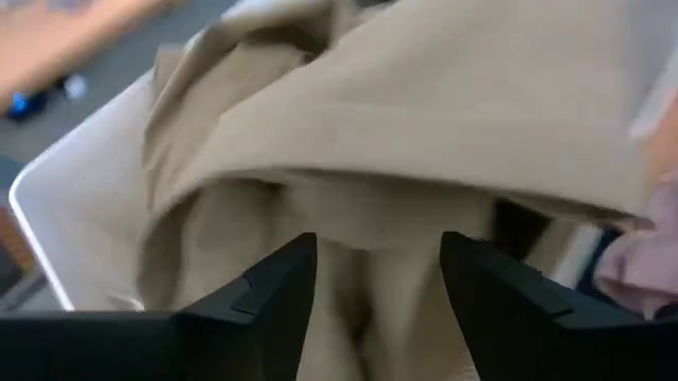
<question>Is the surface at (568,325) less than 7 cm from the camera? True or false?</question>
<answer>true</answer>
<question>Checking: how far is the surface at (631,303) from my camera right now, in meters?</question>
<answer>approximately 0.28 m</answer>
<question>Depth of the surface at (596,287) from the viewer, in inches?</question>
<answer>approximately 12 in</answer>
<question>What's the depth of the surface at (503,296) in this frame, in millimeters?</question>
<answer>approximately 70 mm</answer>
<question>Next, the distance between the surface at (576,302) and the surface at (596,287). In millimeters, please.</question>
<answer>approximately 304 mm</answer>
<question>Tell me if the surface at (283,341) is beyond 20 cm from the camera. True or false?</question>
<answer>false</answer>
